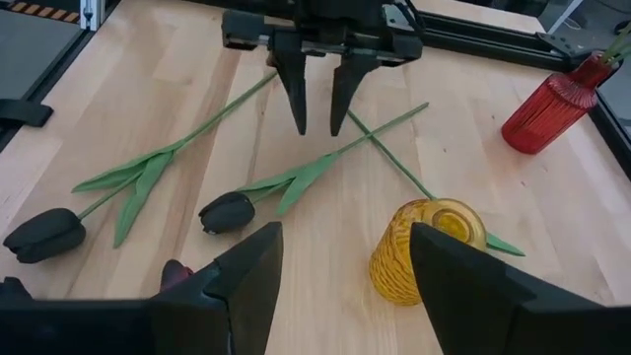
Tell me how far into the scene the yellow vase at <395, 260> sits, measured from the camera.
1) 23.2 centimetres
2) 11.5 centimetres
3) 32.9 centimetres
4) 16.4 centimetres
1)

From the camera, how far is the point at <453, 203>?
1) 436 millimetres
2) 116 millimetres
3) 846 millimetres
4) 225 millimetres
4)

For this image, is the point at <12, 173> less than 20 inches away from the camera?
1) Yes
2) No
1)

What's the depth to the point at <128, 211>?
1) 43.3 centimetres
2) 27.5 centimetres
2)

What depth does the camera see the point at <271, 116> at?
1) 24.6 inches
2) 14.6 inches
2)

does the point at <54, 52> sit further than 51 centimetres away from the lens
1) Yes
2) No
2)

